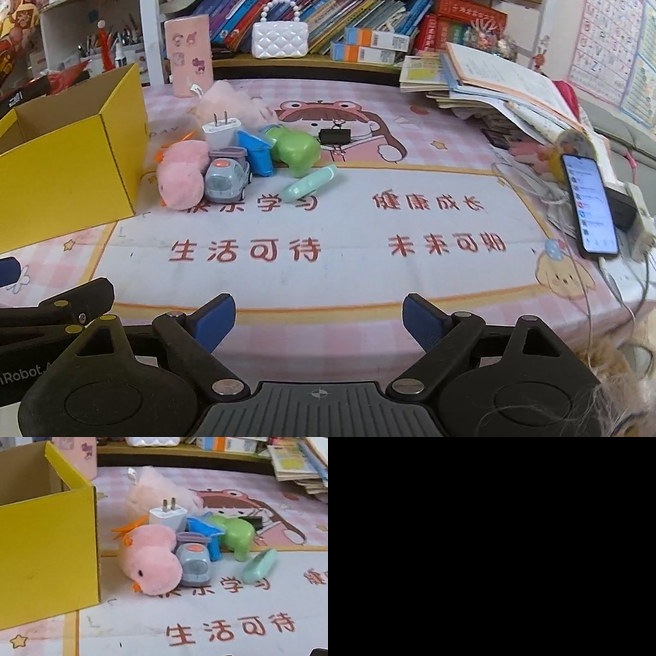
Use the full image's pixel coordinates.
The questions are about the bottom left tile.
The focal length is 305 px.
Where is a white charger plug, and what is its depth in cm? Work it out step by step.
Location: (167, 515)
Edges: (153, 508), (186, 519)
Size in the image = sqrt((186 - 153)^2 + (519 - 508)^2) = 35 px
True size ≈ 4.1 cm
Depth = focal length * true size / size in the image = 305 * 4.1 / 35 = 35.7 cm
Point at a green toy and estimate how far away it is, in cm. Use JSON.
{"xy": [235, 533], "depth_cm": 34.4}
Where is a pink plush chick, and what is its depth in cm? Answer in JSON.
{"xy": [152, 561], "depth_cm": 28.0}
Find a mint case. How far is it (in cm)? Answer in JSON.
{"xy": [260, 566], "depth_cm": 31.6}
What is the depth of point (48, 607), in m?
0.27
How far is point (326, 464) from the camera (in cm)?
48.3
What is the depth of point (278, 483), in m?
0.62
